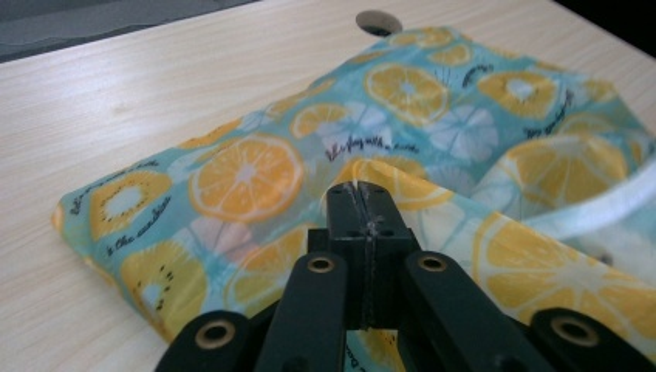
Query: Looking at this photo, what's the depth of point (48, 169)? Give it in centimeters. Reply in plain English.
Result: The distance between the lens and point (48, 169) is 20.1 cm.
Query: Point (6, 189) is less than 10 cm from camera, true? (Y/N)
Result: N
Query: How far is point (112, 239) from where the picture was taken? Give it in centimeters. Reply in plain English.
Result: Looking through the camera, point (112, 239) is about 14.3 cm away.
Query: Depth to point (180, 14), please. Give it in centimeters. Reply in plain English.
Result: Point (180, 14) lies at roughly 135.3 cm from the camera.
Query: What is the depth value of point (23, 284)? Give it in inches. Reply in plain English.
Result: Looking through the camera, point (23, 284) is about 6.5 in away.
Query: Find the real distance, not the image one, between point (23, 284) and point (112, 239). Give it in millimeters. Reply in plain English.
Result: The actual distance between point (23, 284) and point (112, 239) is close to 66 mm.
